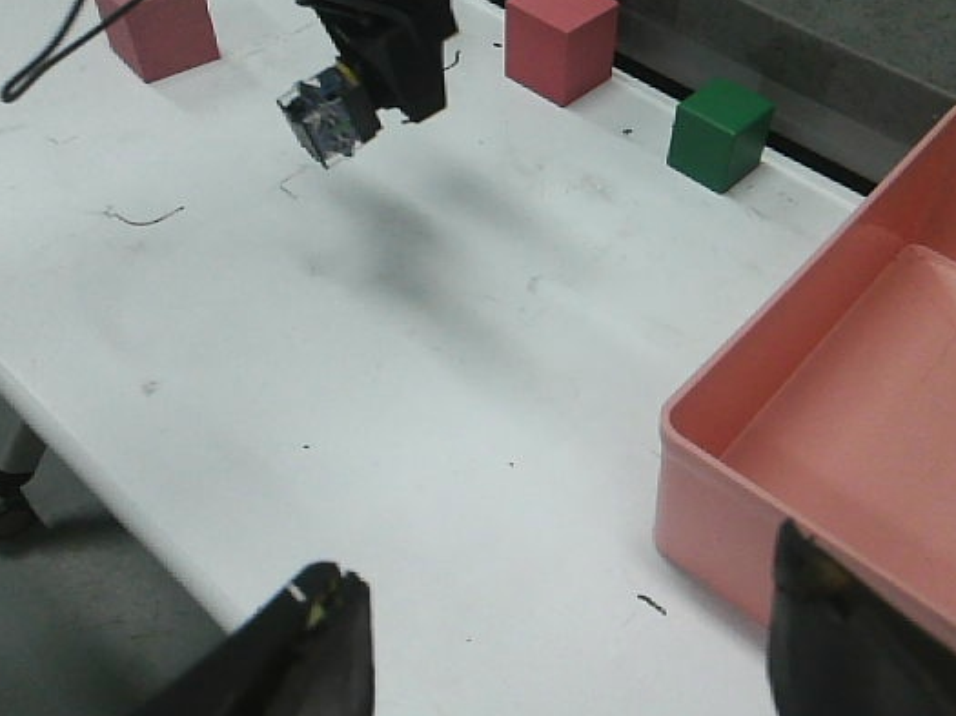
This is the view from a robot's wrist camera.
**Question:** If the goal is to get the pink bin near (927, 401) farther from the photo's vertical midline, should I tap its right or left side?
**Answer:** left

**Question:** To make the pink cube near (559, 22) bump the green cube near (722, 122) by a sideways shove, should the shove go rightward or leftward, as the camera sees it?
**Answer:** rightward

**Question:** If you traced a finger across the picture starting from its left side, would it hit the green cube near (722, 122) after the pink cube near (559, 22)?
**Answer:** yes

